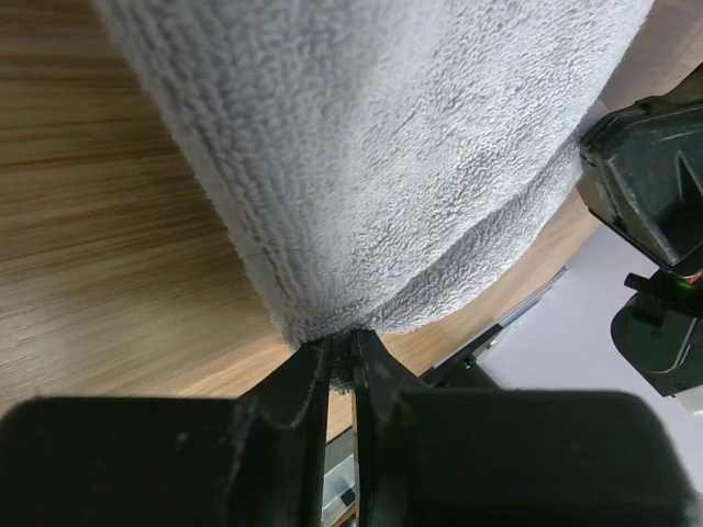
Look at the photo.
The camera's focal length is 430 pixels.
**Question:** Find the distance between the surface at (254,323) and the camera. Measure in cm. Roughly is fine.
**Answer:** 13cm

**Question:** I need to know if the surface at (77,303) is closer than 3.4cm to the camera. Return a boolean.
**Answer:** false

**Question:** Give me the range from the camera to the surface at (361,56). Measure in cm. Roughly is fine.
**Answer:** 7cm

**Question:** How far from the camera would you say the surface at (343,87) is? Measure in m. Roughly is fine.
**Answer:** 0.07m

